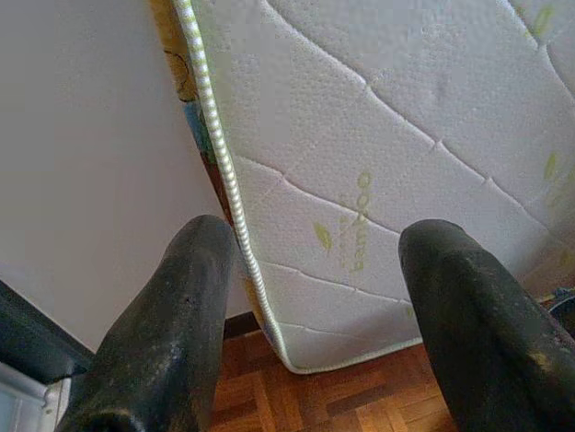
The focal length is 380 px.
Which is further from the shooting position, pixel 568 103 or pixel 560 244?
pixel 560 244

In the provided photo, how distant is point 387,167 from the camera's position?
33.7 centimetres

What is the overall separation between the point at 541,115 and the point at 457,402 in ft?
1.18

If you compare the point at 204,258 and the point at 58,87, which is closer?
the point at 204,258

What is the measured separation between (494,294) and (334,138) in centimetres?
24.2

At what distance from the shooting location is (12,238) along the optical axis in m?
0.48

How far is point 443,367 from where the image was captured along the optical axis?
78 mm

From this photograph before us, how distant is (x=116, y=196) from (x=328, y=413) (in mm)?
524

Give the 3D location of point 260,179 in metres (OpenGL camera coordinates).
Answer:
(-0.021, 0.030, -0.308)

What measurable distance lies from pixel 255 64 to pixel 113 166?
275mm

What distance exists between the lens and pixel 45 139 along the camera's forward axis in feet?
1.30

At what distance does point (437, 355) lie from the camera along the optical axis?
0.08 meters

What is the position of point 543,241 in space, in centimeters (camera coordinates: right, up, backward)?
(38.0, -3.8, -54.6)

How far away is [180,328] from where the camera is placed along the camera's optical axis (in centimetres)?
6.1

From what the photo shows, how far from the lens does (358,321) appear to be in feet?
1.91

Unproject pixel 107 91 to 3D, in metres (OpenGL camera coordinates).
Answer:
(-0.178, 0.123, -0.371)

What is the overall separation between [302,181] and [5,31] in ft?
0.91

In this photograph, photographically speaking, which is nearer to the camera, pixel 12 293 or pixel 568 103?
pixel 568 103

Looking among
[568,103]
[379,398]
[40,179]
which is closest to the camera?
[568,103]

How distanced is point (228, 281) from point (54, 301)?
62.6 cm

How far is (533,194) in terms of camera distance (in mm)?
443

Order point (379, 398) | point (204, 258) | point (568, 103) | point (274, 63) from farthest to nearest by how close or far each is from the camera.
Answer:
point (379, 398), point (568, 103), point (274, 63), point (204, 258)

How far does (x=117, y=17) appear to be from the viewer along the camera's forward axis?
1.063 feet
